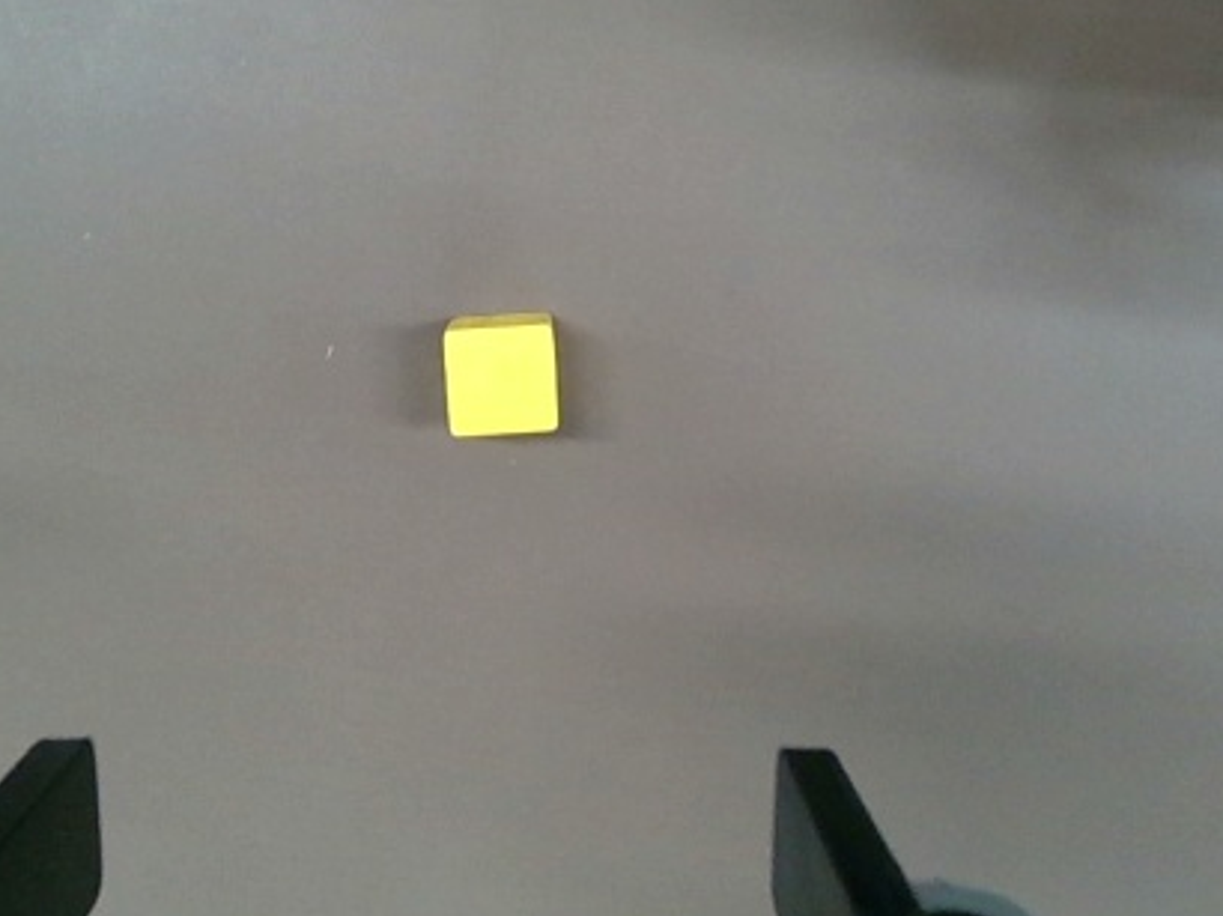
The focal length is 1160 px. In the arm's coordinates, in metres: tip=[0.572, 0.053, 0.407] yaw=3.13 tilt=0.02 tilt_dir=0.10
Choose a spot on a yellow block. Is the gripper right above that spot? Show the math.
Yellow block: at (499, 359)
Going straight down, the gripper lands at: (508, 395)
Gap right in the image ≈ -0.004 m
Gap up in the image ≈ 0.016 m
Image right, in the arm's axes = (cos(yaw), sin(yaw)) = (cos(3.13), sin(3.13)) = (-1.000, 0.012)
Image up, in the arm's axes = (-sin(yaw), cos(yaw)) = (-0.012, -1.000)
Move = gap right × image right + gap up × image up = -0.004 × (-1.000, 0.012) + 0.016 × (-0.012, -1.000) = (0.004, -0.016) m
Target = tip + move = (0.572, 0.053) + (0.004, -0.016) = (0.576, 0.037) m
Length of the move = √(0.004² + (-0.016)²) = 0.016 m
Lined up (within 0.02 m)? 0.016 < 0.02, so yes
